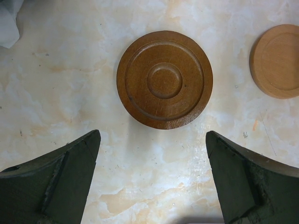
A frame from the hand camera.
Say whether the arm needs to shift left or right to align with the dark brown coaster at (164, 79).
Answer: Easy: right.
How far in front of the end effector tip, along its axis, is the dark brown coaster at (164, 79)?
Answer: Approx. 82 mm.
